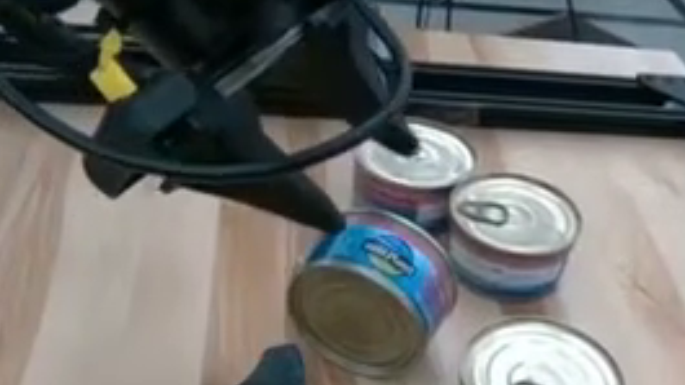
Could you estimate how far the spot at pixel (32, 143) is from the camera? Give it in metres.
0.616 m

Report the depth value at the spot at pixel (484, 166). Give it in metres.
0.636 m

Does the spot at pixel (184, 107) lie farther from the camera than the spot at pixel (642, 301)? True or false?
false

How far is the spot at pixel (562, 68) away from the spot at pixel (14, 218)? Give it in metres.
0.473 m

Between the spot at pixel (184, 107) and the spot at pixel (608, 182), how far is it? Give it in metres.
0.392 m

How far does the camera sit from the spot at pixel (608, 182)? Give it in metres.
0.630 m

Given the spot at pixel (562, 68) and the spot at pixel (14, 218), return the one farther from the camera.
the spot at pixel (562, 68)

